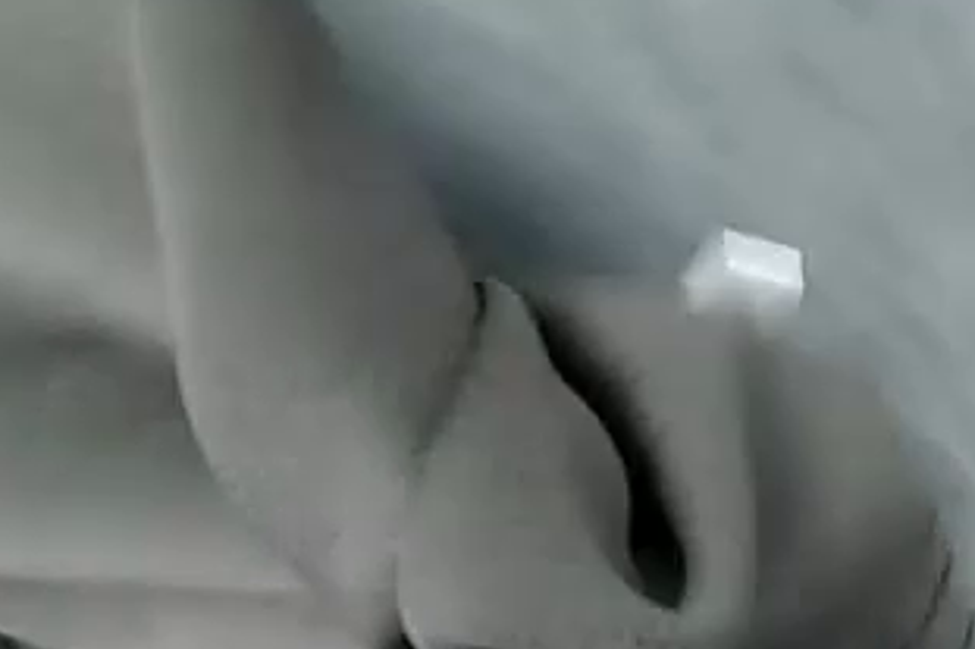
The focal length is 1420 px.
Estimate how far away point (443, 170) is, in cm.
23.5
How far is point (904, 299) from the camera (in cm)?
23.6
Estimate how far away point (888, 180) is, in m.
0.233
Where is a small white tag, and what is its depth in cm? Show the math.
Pixel: (744, 274)
Opposite edges: (690, 265), (802, 294)
Size in the image = √((802 − 690)² + (294 − 265)²) = 116 px
Physical size ≈ 1.9 cm
Depth = focal length × physical size ÷ size in the image = 1420 × 1.9 ÷ 116 = 23.3 cm
